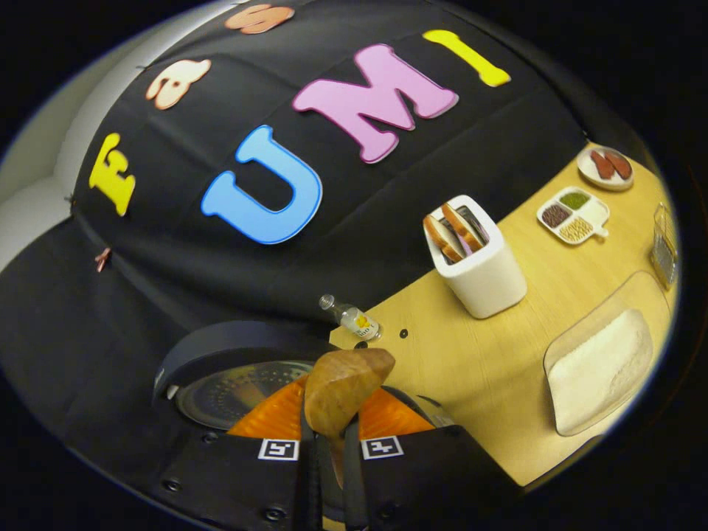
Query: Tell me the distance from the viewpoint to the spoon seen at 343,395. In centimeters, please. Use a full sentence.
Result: The spoon seen at 343,395 has a depth from the camera of 8.4 centimeters.
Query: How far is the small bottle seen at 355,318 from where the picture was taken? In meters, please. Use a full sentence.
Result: The small bottle seen at 355,318 sits 0.546 meters from the camera.
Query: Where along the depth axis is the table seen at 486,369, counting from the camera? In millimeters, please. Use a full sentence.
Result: The camera is separated from the table seen at 486,369 by 333 millimeters.
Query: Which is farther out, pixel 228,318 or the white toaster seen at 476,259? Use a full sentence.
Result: Measured from the camera, the farther of pixel 228,318 and the white toaster seen at 476,259 is pixel 228,318.
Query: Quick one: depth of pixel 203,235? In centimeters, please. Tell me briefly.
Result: Pixel 203,235 is at a depth of 59.8 centimeters.
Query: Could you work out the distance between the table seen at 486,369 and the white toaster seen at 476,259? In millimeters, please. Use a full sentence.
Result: The estimated distance from the white toaster seen at 476,259 to the table seen at 486,369 is 221 millimeters.
